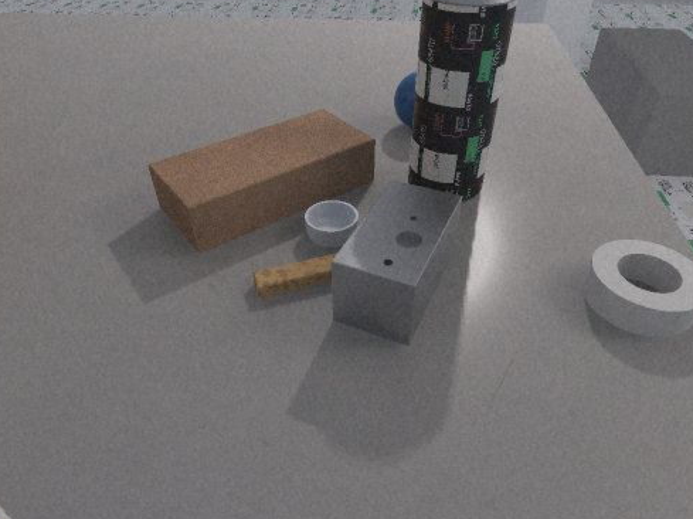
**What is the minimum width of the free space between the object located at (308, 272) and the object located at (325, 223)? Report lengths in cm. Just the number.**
1.3

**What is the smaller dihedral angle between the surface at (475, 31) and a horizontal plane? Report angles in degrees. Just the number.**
90

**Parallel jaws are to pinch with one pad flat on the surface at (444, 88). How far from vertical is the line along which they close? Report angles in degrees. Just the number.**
90

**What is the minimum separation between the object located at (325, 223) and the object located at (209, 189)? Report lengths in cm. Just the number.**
1.6

